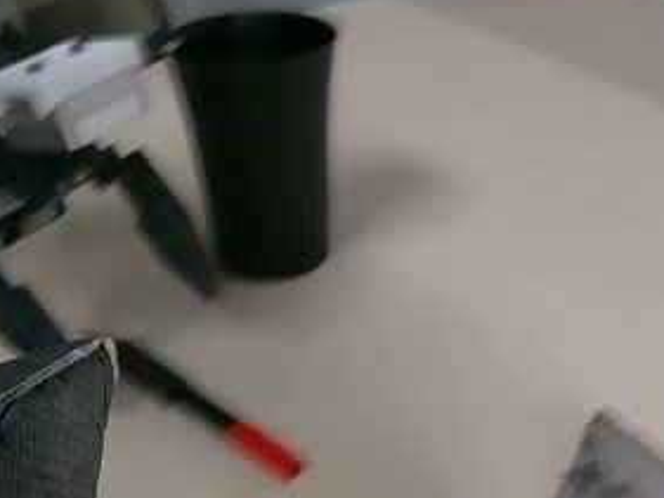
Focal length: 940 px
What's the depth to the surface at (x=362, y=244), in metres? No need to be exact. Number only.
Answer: 0.49
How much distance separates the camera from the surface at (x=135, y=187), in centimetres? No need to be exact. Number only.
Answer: 39
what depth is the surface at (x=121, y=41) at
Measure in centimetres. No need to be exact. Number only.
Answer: 35
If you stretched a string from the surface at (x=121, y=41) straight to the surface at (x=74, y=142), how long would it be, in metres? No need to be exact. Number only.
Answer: 0.04
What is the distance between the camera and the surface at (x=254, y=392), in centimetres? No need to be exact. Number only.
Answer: 39
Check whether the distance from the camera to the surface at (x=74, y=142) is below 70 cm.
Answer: yes
